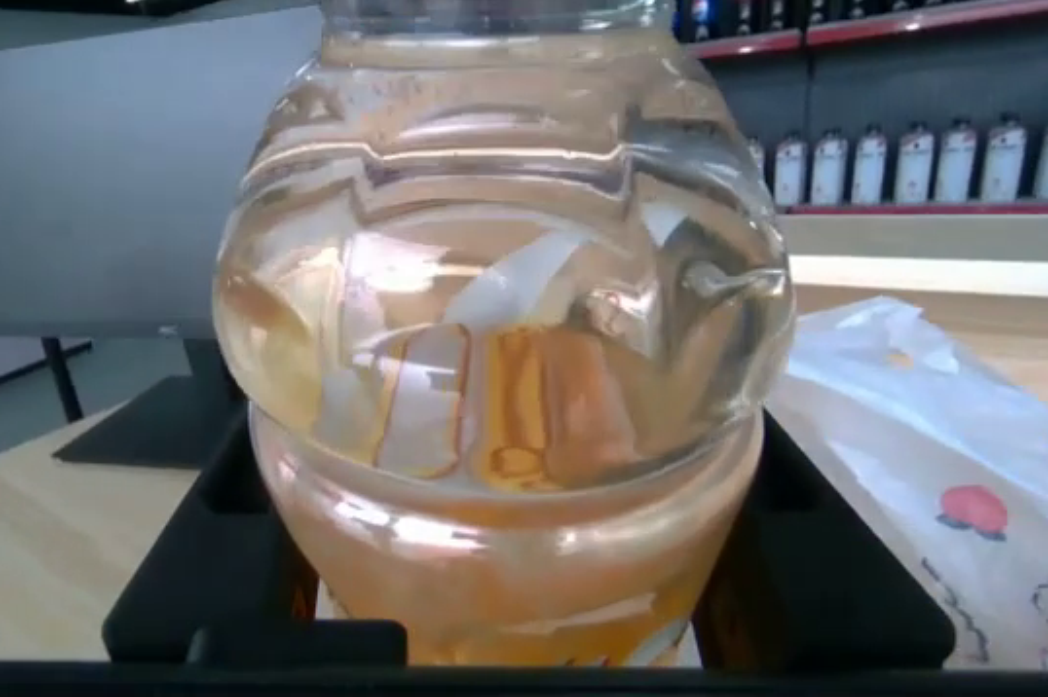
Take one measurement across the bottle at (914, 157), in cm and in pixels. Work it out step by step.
True size ~ 19.7 cm
Edges: (910, 202), (918, 123)
Apparent size = sqrt((918 - 910)**2 + (202 - 123)**2) = 79 px
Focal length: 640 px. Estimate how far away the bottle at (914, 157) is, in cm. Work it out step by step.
Distance from the camera = focal length * true size / apparent size = 640 * 19.7 / 79 = 159.6 cm
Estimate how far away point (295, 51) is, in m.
0.555
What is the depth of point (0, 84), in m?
0.663
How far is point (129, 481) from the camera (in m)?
0.591
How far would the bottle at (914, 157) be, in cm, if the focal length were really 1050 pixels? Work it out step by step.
Distance from the camera = focal length * true size / apparent size = 1050 * 19.7 / 79 = 261.8 cm
